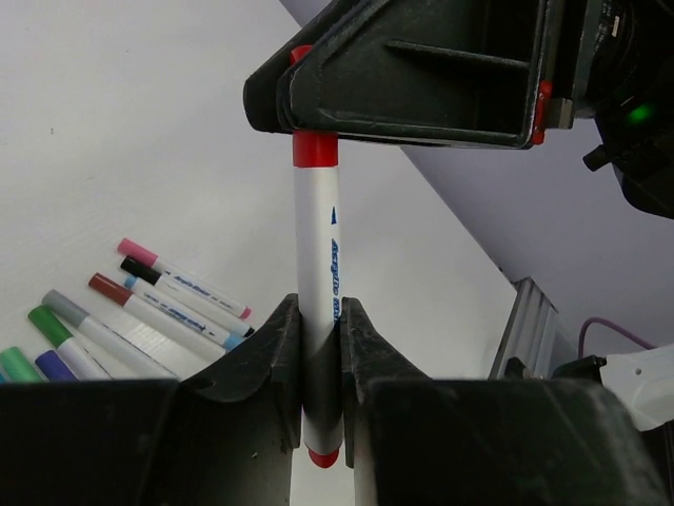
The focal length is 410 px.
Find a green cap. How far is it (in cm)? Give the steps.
Pixel: (43, 318)
Endpoints: (35, 309), (64, 342)
Span in the image = √((64 - 35)² + (342 - 309)²) = 44 px
Actual span ≈ 3.0 cm
Depth = focal length × actual span / span in the image = 410 × 3.0 / 44 = 28.0 cm
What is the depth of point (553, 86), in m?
0.13
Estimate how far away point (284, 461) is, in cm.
8.5
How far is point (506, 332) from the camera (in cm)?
62.9
